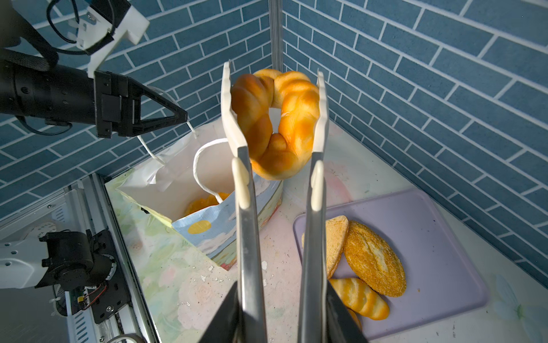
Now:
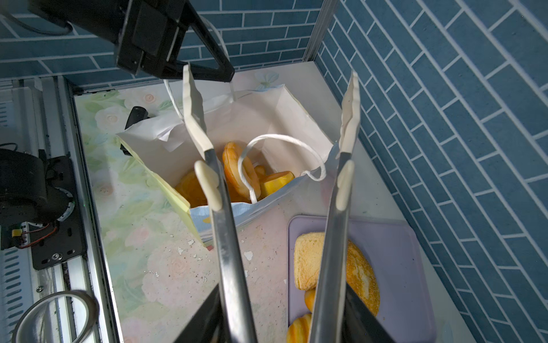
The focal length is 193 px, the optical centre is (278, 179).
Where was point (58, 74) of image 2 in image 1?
[91, 172]
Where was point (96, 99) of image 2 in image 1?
[119, 180]
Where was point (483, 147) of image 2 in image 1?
[443, 86]
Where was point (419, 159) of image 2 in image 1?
[398, 122]
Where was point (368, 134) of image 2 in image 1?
[349, 121]
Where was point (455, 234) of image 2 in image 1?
[465, 179]
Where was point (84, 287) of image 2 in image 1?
[134, 330]
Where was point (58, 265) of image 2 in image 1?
[112, 316]
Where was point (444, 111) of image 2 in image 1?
[396, 71]
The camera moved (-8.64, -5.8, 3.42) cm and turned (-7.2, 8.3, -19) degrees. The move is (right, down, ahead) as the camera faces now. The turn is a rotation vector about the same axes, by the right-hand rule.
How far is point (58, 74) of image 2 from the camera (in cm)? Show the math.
In image 1: (91, 172)
Lens distortion: small, but non-square pixels can throw off triangulation
Depth ≈ 46.0 cm
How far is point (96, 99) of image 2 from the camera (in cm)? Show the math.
In image 1: (119, 180)
Lens distortion: small
With the camera's turn undone = (119, 180) rotated by (7.2, -8.3, 19) degrees = (75, 88)
Parallax in x = 75 - 96 = -21 px
Pixels from centre = 75 - 278 = -203 px
Depth = (focal length * move right - pixels from centre * move ahead) / parallax = (193 * (-8.64) - (-203) * 3.42) / (-21) = (-1667.52 - (-694.26)) / (-21) = -973.26 / (-21) = 46.3 cm
